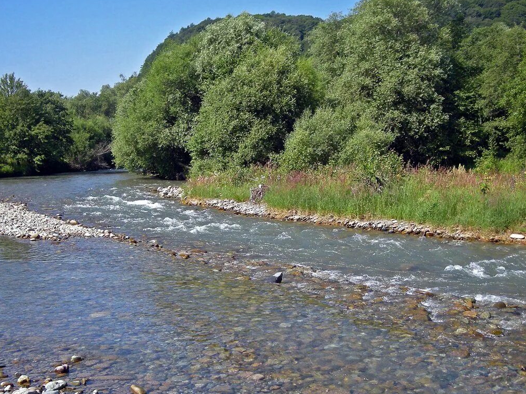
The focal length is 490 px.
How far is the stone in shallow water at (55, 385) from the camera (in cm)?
679.3
